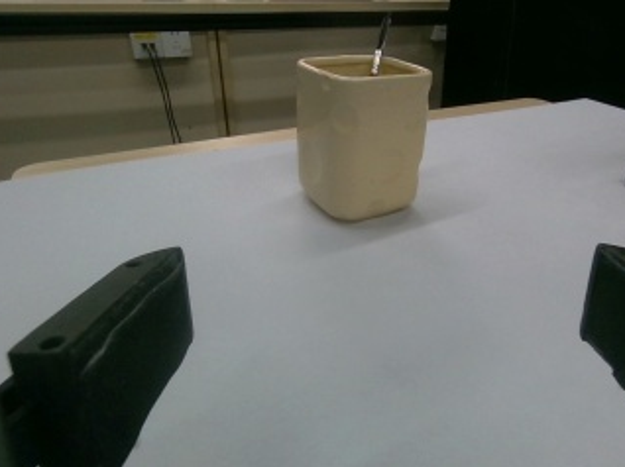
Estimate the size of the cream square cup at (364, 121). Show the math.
Real size ≈ 13.5 cm
Edges: (364, 55), (364, 218)
Size in pixels = 218 − 55 = 163 px
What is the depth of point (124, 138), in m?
1.365
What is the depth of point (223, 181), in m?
0.389
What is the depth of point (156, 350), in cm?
7.7
